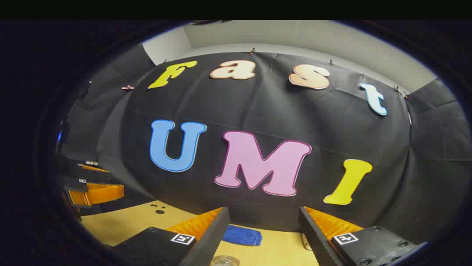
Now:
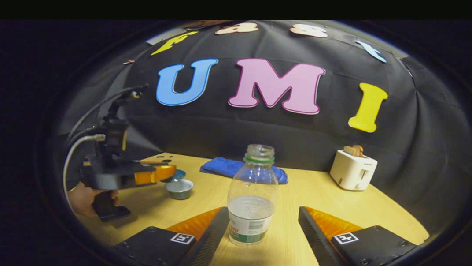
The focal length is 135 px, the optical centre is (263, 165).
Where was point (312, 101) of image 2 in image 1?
[291, 184]
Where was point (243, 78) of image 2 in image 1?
[228, 156]
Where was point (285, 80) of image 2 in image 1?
[268, 163]
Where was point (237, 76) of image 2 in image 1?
[223, 153]
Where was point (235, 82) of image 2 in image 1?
[221, 159]
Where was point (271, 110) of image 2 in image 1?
[253, 191]
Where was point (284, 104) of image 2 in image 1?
[264, 187]
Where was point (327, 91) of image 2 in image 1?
[309, 169]
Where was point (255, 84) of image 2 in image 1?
[239, 165]
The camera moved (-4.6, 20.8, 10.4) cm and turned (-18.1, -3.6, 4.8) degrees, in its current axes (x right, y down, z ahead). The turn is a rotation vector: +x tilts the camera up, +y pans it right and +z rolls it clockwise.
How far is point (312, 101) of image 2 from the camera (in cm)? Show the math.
Match in image 1: (291, 184)
Lens distortion: too large to triangulate
Estimated depth ~ 48.3 cm
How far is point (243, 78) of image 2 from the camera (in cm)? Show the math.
Match in image 1: (228, 156)
Lens distortion: too large to triangulate
Estimated depth ~ 44.2 cm
